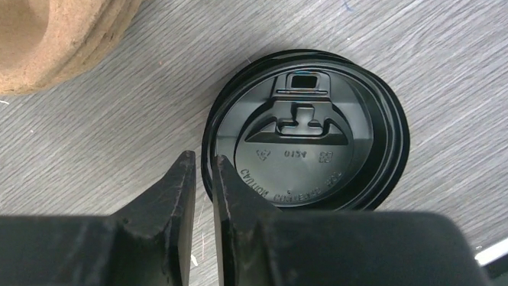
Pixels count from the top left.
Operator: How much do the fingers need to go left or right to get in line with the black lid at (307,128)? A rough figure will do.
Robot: I'd say 5 centimeters to the right.
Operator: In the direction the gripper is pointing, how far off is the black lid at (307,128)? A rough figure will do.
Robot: The black lid at (307,128) is 2 centimeters ahead.
